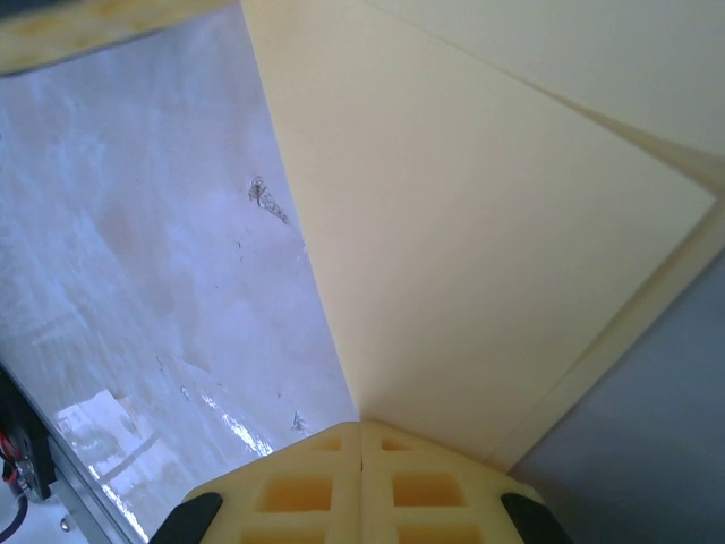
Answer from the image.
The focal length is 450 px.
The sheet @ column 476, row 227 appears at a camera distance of 66 mm.
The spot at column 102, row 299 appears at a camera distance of 167 mm.
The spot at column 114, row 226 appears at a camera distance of 143 mm.
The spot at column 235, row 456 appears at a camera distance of 133 mm.
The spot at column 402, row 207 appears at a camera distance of 73 mm.
